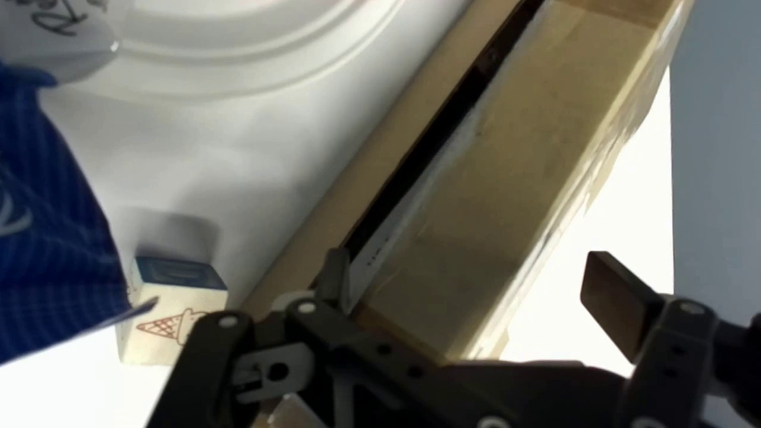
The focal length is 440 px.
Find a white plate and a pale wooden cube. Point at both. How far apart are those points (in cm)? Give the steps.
White plate: at (220, 48), depth ~ 16.1 cm
Pale wooden cube: at (186, 284), depth ~ 15.7 cm
Gap across the image ~ 8.7 cm
Depth gap = 16.1 - 15.7 = 0.4 cm
Total distance = sqrt(gap across the image**2 + depth gap**2) = sqrt(8.7**2 + 0.4**2) = 8.7 cm
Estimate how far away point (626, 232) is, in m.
0.410
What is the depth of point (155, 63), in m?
0.147
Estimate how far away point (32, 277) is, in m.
0.107
